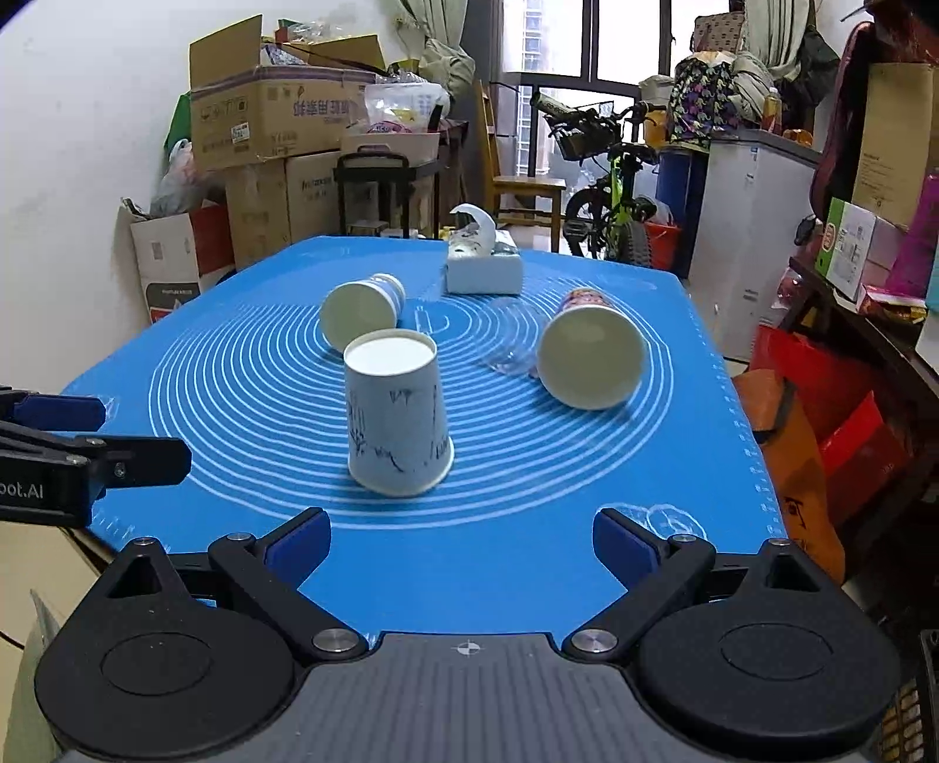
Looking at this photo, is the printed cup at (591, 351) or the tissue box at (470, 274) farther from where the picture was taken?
the tissue box

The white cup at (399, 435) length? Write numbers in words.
ninety-five millimetres

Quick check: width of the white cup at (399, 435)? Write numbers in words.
fifty-three millimetres

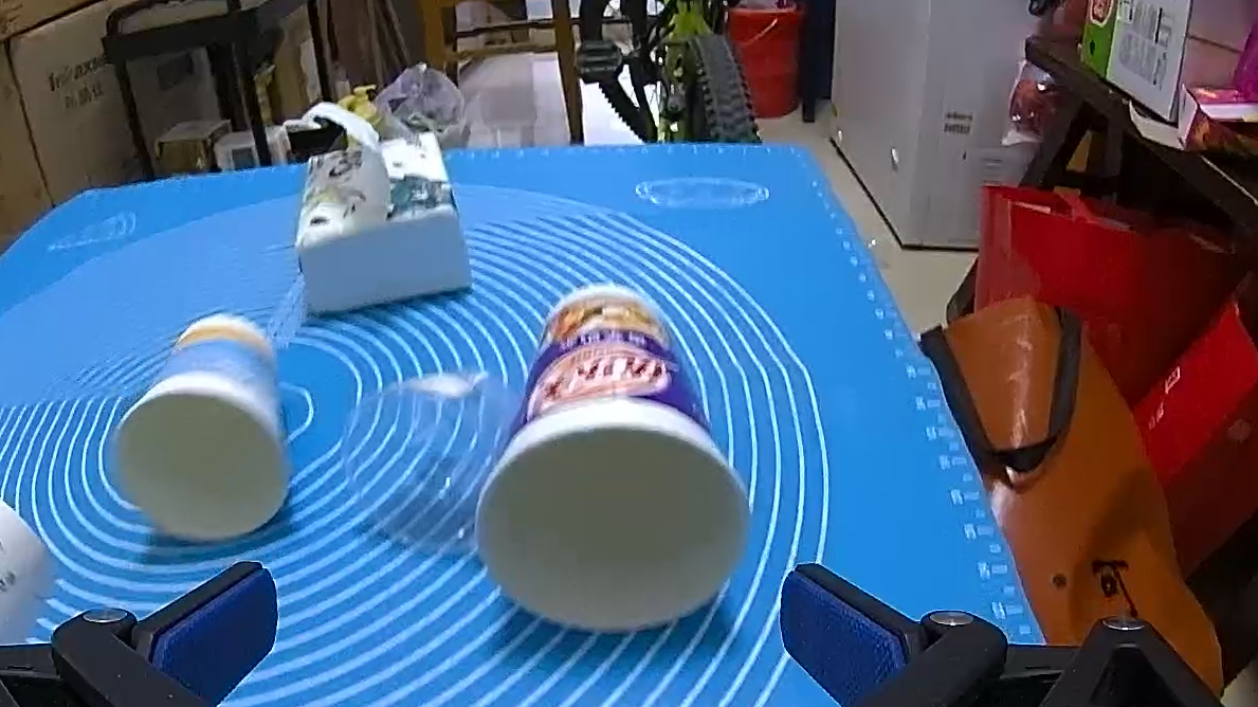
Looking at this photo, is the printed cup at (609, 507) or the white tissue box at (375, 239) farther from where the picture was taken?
the white tissue box

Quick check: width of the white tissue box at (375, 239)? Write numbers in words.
eighty-four millimetres

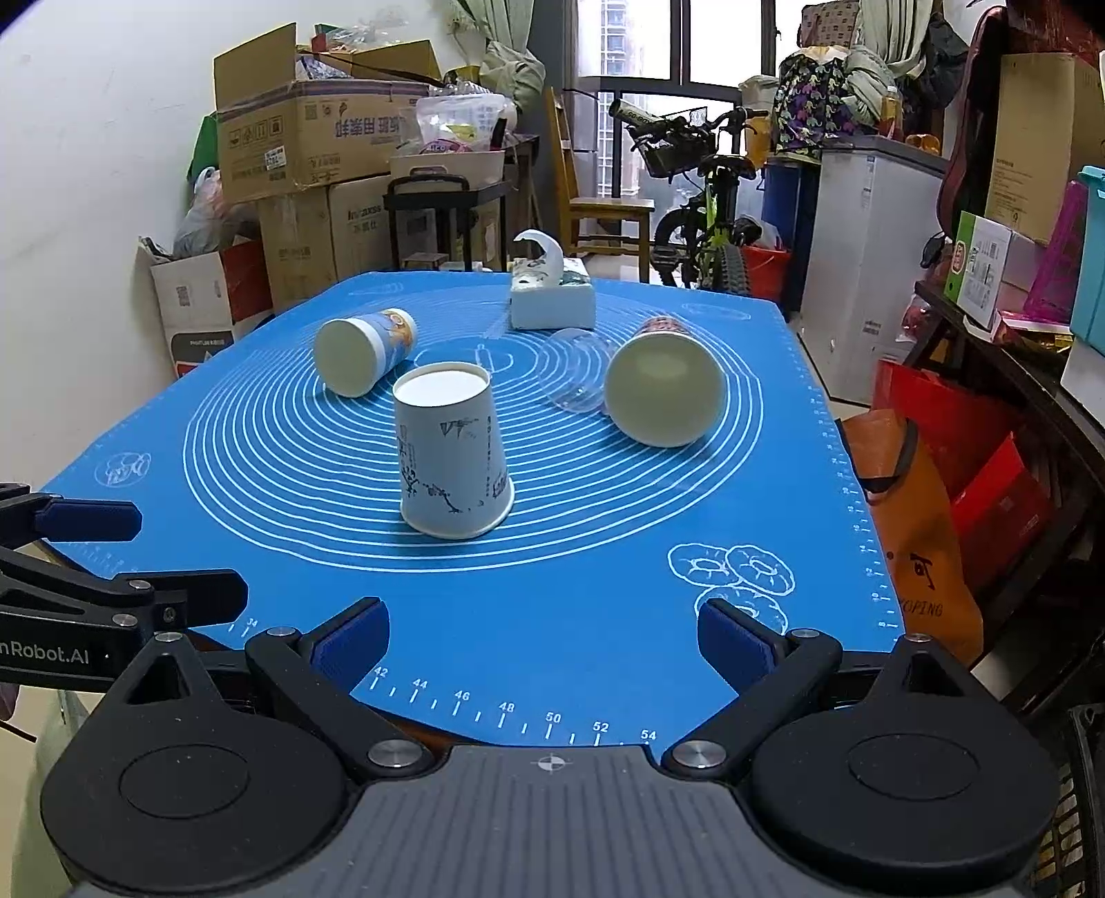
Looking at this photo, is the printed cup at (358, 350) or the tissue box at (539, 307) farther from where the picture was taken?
the tissue box

